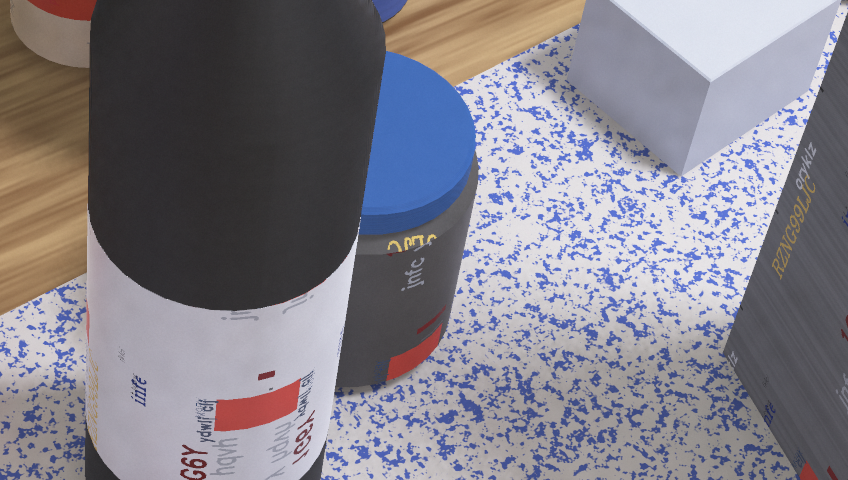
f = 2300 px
The photo places the spot at pixel (x=336, y=226) at a depth of 711 mm.
Of the spot at pixel (x=654, y=328) and the spot at pixel (x=115, y=413), the lower depth value goes to the spot at pixel (x=115, y=413).
The straight-line distance between the spot at pixel (x=336, y=226) and the spot at pixel (x=787, y=268) is 222 mm.
The spot at pixel (x=827, y=322) has a depth from the camera of 843 mm.
From the lens, the spot at pixel (x=99, y=283) is about 742 mm away.
The range from the camera to the spot at pixel (x=250, y=332) is 727 mm.
